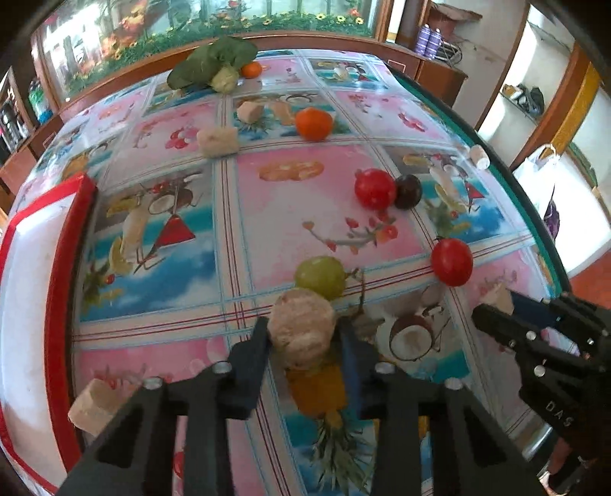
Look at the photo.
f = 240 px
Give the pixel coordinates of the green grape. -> (321, 277)
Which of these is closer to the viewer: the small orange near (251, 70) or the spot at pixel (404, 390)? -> spot at pixel (404, 390)
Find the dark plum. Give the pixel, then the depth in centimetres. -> (408, 192), 15.7 centimetres
